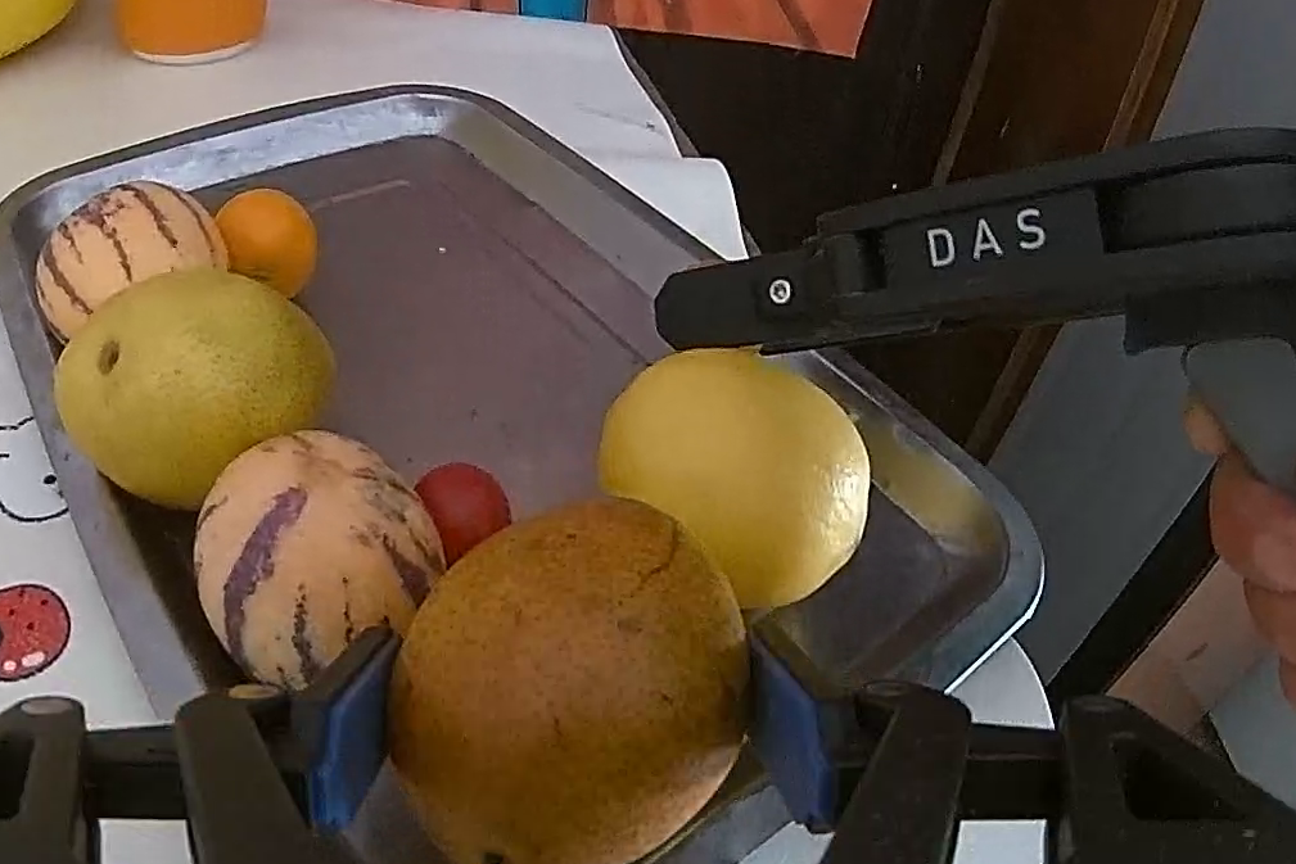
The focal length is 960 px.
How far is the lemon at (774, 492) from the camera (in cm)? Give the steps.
Actual size: about 5.9 cm
Opposite edges: (637, 375), (850, 558)
Size in pixels = sqrt((850 - 637)^2 + (558 - 375)^2) = 281 px
Distance = focal length * actual size / size in pixels = 960 * 5.9 / 281 = 20.2 cm
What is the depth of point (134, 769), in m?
0.088
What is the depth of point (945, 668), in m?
0.189
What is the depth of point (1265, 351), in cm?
13.0
